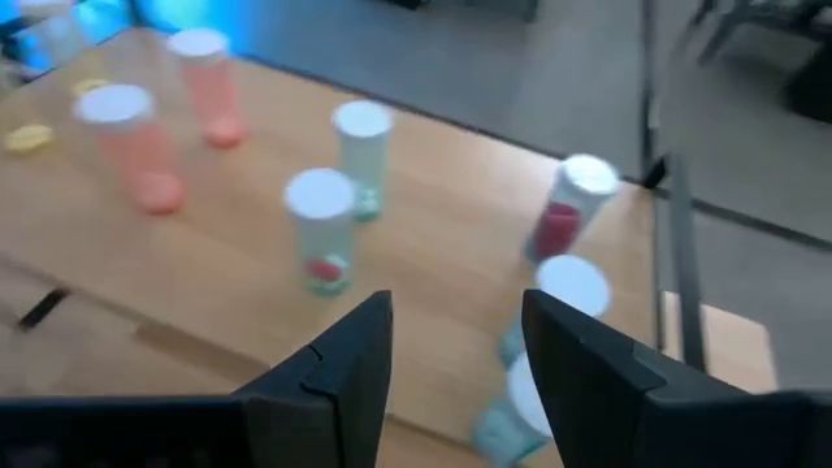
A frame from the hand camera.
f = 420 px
To grasp the pink-red medicine bottle at (198, 46), the jaws have to slide left.
To grasp the white cap at (570, 278), the jaws have to slide right.
The gripper's remaining advance to be level with the pink-red medicine bottle at (198, 46) is 14 cm.
The camera sees the white cap at (570, 278) at a depth of 15 cm.
Looking through the wrist camera, the vertical separation between the gripper's forward line and the pink-red medicine bottle at (198, 46) is 7 cm up.
